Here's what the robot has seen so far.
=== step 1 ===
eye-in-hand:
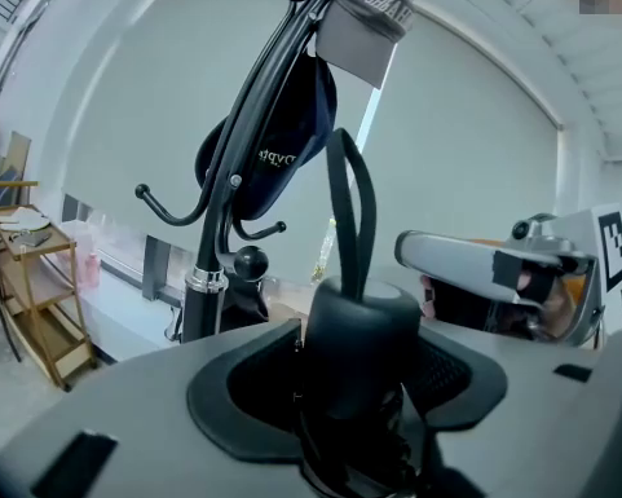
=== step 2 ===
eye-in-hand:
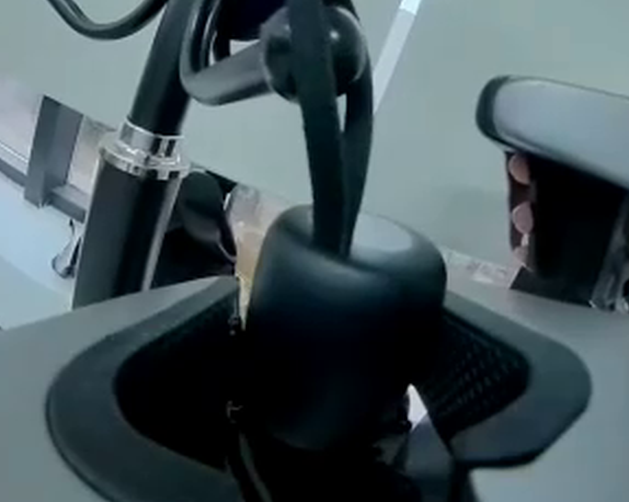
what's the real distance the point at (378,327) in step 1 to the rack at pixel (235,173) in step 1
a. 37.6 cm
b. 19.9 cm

b

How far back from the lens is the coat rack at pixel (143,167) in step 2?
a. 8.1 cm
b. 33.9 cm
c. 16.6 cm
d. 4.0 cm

c

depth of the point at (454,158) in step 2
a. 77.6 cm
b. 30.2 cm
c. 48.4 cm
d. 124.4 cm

a

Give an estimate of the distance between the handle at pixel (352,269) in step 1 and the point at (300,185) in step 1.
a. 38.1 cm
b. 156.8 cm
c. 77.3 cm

c

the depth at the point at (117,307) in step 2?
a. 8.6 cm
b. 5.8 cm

a

